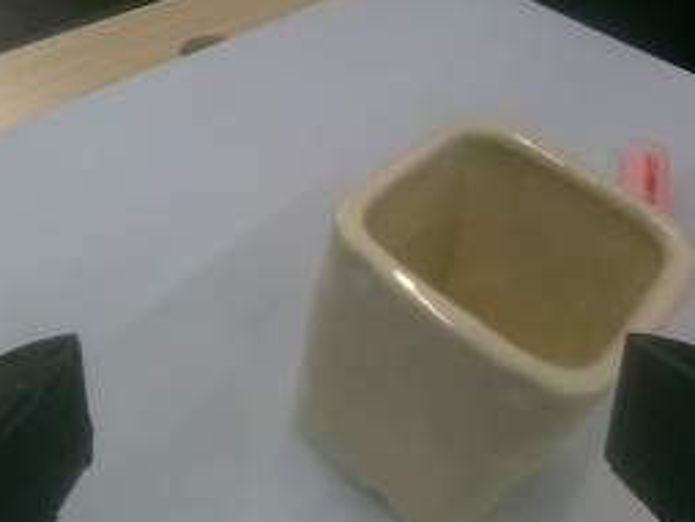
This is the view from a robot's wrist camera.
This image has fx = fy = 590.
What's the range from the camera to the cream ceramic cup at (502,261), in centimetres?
approximately 20.8 centimetres
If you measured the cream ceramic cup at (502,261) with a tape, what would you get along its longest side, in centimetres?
approximately 12.2 centimetres
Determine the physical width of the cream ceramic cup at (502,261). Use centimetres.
approximately 7.3 centimetres
